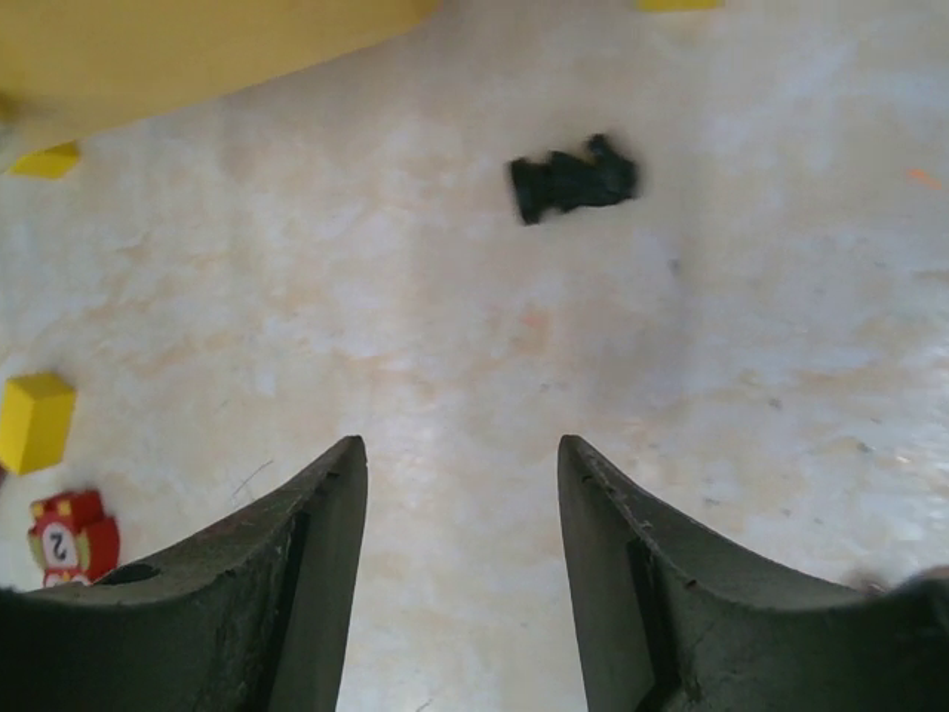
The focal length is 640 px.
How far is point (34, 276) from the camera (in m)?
0.36
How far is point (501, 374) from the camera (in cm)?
25.2
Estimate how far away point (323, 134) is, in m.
0.27
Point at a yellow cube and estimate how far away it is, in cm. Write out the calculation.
Pixel: (40, 399)
Endpoints: (24, 474), (44, 375)
Apparent span = sqrt((44 - 24)**2 + (474 - 375)**2) = 101 px
Physical span ~ 5.6 cm
Distance = focal length * physical span / apparent span = 640 * 5.6 / 101 = 35.5 cm
